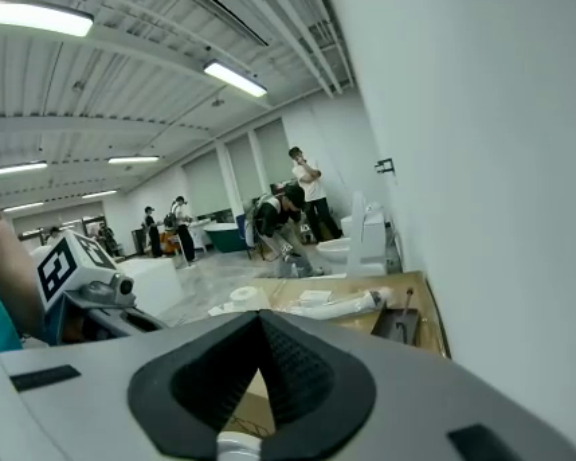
Tell me the distance between the camera and the spot at (407,69).
Answer: around 39.2 centimetres
Tell me which of the spot at (104,58) and the spot at (89,194) is more distant from the lens.
Answer: the spot at (89,194)
Would you say the spot at (344,282) is behind the spot at (204,174), depth-wise, from the camera's view? Reply YES or NO.
Answer: NO
What distance is the spot at (328,59) from the camera at?
Answer: around 218.9 centimetres
please estimate depth for the spot at (288,358)
Answer: around 8.6 centimetres
Compute the norm of the vector from the spot at (89,194) to the spot at (407,69).
Answer: around 553.4 centimetres
